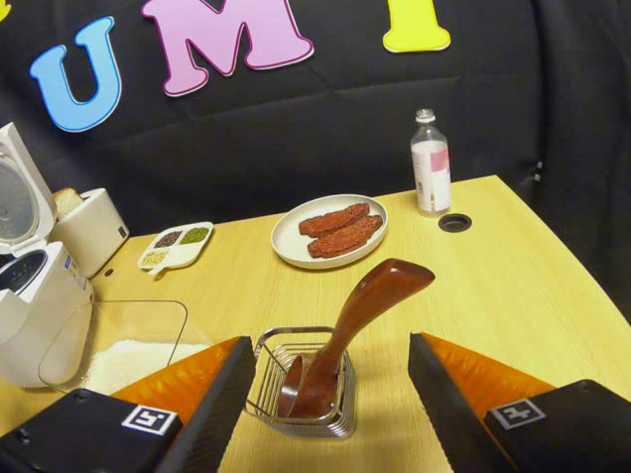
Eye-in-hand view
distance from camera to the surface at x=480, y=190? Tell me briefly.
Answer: The distance between the lens and the surface at x=480, y=190 is 54.4 centimetres.
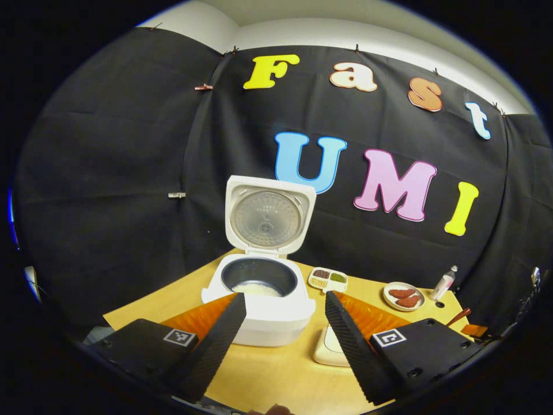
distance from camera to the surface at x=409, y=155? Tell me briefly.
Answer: The distance between the lens and the surface at x=409, y=155 is 62.4 centimetres.
